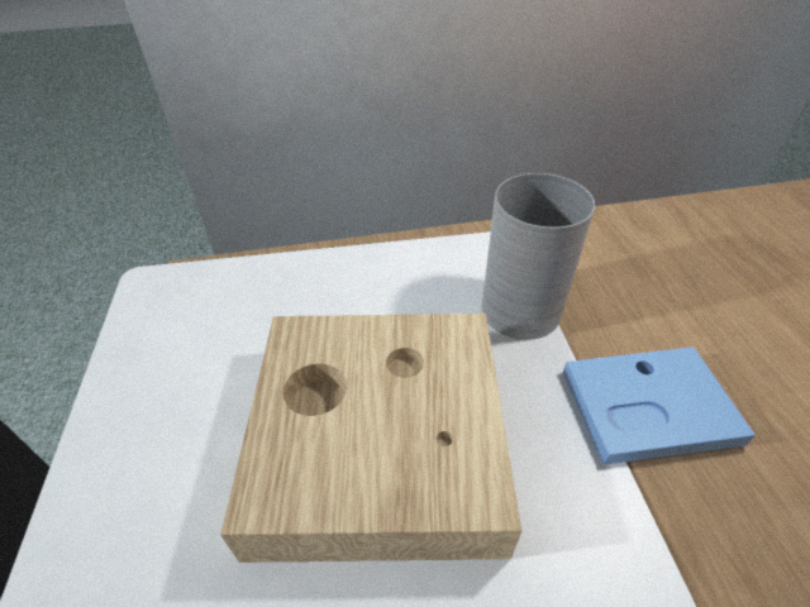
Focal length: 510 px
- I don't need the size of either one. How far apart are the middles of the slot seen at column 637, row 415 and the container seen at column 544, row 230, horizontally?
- 15.1 cm
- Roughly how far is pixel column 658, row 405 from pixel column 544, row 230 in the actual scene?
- 17.2 cm
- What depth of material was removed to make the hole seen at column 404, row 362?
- 1.2 cm
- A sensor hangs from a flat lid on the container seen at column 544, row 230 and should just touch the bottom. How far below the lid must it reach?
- 12.6 cm
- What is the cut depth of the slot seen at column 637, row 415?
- 0.4 cm
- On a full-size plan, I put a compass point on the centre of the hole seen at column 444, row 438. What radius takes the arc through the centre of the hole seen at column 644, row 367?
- 19.9 cm
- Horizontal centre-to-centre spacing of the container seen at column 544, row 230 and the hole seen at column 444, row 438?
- 19.4 cm
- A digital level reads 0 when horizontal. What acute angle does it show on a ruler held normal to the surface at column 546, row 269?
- 0°
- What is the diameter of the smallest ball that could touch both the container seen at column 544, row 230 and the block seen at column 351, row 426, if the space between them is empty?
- 2.8 cm
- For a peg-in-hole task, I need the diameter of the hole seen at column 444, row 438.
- 1.2 cm
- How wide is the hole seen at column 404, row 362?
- 3.0 cm
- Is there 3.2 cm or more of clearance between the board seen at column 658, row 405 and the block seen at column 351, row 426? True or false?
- true
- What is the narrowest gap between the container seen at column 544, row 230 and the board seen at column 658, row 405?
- 4.3 cm
